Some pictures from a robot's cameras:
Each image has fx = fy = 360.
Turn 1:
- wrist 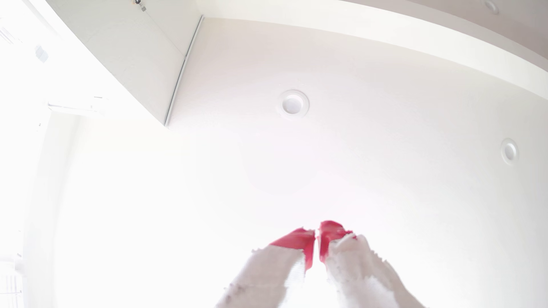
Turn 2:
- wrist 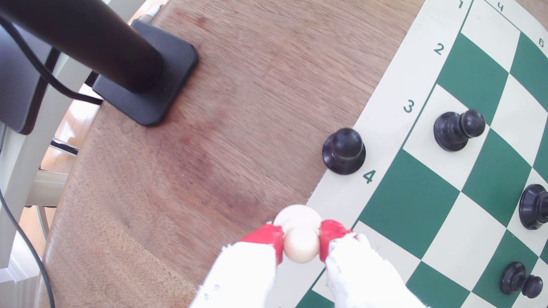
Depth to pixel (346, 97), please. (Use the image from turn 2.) Approximately 0.153 m
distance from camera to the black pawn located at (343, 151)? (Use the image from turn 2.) Approximately 0.123 m
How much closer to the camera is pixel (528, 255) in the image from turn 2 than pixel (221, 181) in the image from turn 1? 0.606 m
